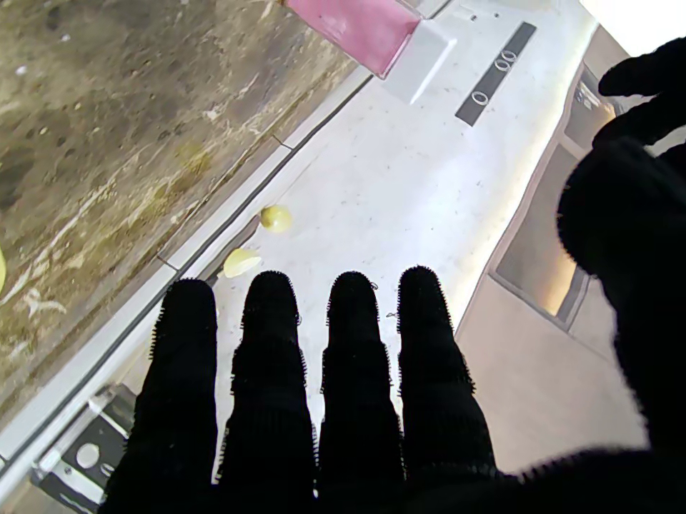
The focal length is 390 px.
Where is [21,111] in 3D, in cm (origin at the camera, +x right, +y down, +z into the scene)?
(-14.5, -6.6, 18.3)

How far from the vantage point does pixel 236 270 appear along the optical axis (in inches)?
19.80

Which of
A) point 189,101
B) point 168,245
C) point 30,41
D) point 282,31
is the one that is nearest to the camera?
point 30,41

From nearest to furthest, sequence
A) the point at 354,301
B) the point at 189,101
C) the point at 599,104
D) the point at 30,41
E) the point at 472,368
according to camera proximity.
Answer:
the point at 354,301 → the point at 30,41 → the point at 189,101 → the point at 472,368 → the point at 599,104

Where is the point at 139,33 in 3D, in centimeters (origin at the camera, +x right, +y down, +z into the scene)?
(-10.8, -11.9, 21.2)

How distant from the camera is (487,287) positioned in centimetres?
57.6

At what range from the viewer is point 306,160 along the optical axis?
0.588 m

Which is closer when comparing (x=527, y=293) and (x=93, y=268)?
(x=93, y=268)

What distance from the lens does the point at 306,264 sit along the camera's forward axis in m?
0.518

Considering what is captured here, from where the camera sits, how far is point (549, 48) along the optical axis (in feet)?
2.512

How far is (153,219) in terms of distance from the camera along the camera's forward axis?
385 millimetres

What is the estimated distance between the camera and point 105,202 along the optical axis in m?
0.291

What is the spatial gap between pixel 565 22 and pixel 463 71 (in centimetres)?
32.4

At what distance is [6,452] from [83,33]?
0.414 m

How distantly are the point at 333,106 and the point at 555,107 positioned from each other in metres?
0.423

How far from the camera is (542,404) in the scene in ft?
1.744

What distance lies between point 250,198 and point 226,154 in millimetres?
118

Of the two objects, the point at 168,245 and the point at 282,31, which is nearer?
the point at 282,31

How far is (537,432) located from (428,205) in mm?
353

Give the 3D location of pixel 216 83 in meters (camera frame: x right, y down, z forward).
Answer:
(-0.100, -0.139, 0.317)

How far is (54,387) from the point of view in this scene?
16.47 inches

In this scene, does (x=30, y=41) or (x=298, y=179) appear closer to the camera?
(x=30, y=41)

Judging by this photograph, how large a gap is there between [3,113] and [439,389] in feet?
0.693
